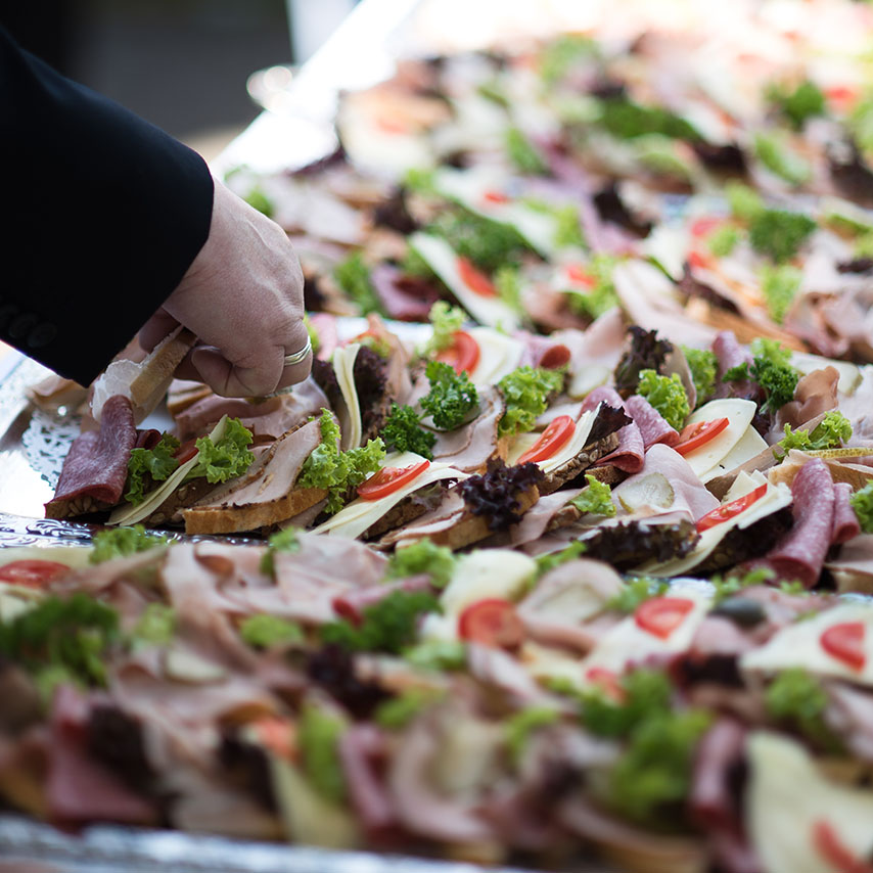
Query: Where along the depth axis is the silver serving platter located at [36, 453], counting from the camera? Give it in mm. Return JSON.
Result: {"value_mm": 933}
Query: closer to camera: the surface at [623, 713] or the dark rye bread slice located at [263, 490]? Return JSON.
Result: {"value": "surface at [623, 713]"}
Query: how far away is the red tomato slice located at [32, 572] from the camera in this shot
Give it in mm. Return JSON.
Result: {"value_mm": 777}
